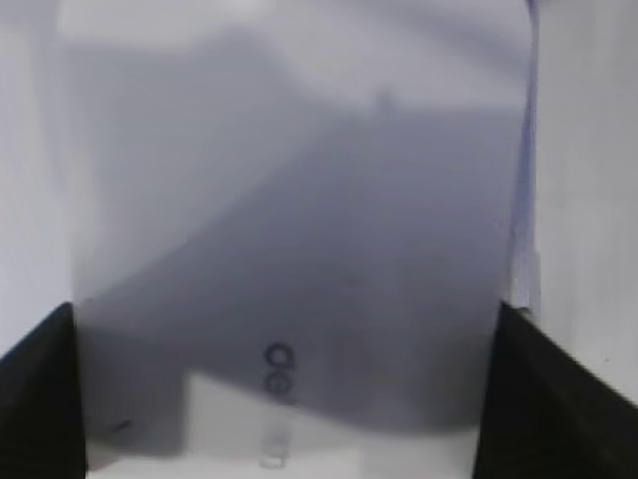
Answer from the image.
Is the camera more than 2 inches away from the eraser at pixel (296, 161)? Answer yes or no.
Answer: yes
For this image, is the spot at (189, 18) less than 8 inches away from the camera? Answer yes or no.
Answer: yes
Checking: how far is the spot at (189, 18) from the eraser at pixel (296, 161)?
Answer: around 0.9 inches
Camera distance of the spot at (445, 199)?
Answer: around 3.9 inches
